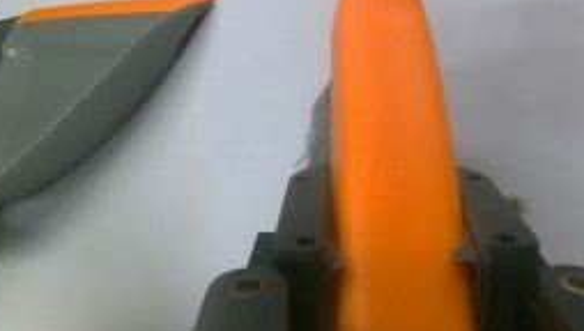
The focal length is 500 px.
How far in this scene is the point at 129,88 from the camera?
0.23m

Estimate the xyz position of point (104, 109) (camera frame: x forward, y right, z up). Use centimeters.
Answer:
(22.8, -8.1, 2.5)

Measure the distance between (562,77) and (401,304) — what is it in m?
0.10

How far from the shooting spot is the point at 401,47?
91 millimetres

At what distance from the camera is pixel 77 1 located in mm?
336

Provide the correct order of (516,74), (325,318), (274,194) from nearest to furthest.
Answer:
(325,318), (516,74), (274,194)

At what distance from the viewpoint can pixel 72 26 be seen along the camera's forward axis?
12.01 inches

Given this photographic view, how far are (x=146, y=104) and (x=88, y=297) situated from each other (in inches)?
3.55

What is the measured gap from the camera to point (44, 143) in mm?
221

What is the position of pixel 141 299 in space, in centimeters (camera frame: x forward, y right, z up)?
(18.3, -5.3, -4.8)

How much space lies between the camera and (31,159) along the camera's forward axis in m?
0.22

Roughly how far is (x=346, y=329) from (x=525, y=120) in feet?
0.31

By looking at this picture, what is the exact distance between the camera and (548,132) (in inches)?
5.23

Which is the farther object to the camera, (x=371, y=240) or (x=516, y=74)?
(x=516, y=74)

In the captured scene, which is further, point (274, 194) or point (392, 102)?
point (274, 194)

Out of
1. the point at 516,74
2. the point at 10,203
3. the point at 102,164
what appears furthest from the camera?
the point at 10,203

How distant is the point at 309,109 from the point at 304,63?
2.4 cm

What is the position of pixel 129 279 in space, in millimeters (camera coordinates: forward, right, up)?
(191, -59, -42)

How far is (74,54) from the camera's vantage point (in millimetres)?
291

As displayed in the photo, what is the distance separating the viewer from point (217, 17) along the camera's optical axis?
0.803 ft

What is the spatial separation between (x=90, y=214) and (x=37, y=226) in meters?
0.03

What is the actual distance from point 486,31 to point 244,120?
0.10m

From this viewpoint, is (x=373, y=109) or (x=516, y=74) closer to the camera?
(x=373, y=109)
